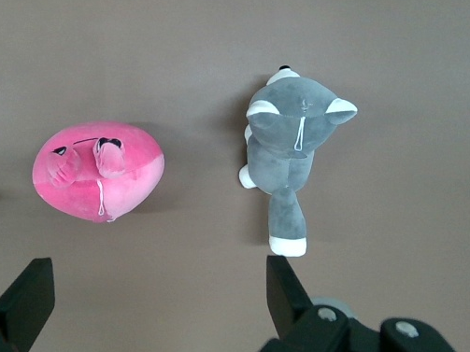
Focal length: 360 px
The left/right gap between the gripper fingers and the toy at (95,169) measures 99 mm to the left.
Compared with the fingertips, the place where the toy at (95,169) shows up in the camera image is higher.
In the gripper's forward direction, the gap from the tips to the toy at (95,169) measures 295 mm.
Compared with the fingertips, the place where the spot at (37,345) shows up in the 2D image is lower.
